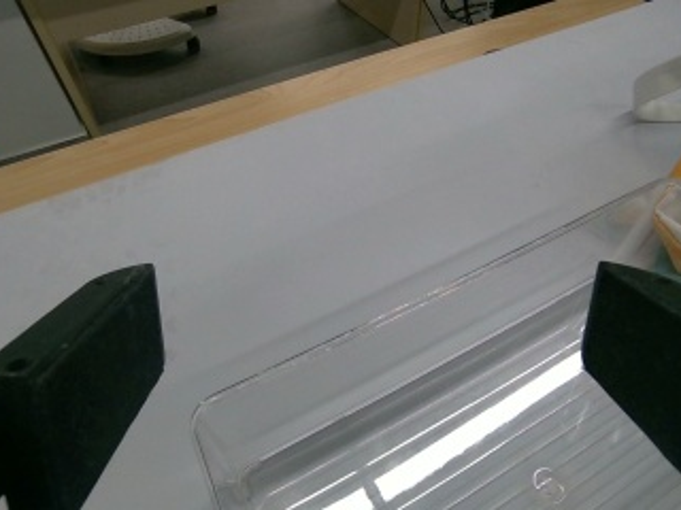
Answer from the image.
(1) Need depth of the spot at <511, 194> from the camera. (Unit: centimeters)
Solution: ~34.3 centimeters
(2) Order the spot at <256, 468> and the spot at <596, 32> by distance to the camera: which is closest?
Solution: The spot at <256, 468>
(3) The spot at <575, 124> — depth (centimeters)?
Solution: ~39.8 centimeters
